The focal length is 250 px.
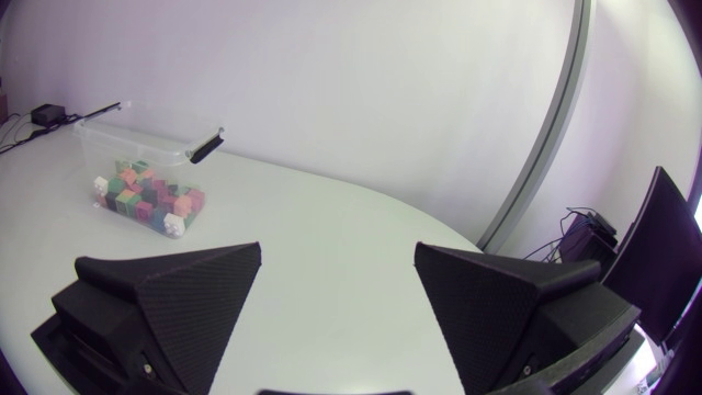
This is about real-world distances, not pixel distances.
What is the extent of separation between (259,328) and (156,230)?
258 millimetres

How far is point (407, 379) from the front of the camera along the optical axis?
0.878 feet

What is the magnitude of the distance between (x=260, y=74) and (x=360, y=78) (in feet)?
0.889

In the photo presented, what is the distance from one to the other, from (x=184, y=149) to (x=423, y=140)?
2.100 ft

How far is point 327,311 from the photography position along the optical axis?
1.146ft

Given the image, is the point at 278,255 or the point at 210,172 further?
the point at 210,172

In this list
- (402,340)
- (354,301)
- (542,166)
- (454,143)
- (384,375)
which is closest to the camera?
(384,375)

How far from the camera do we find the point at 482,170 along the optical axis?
30.72 inches

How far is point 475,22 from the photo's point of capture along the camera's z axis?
543mm

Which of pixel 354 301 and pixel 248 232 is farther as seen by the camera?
pixel 248 232

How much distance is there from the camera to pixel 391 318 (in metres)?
0.365

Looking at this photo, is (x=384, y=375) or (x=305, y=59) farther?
(x=305, y=59)

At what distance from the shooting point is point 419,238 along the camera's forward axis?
0.596 metres

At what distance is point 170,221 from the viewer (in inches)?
13.73

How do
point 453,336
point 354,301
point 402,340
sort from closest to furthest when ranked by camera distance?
1. point 453,336
2. point 402,340
3. point 354,301

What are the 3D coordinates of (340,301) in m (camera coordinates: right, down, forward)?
(-0.001, 0.188, 0.373)

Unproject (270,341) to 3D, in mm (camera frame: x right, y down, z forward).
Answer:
(-94, 209, 275)

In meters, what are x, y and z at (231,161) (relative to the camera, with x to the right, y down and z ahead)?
(-0.307, -0.065, 0.655)

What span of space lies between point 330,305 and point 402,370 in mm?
153

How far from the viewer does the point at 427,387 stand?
25.6 centimetres

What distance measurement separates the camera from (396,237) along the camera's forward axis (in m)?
0.573

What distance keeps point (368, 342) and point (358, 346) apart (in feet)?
0.056

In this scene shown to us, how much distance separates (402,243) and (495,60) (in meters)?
0.623
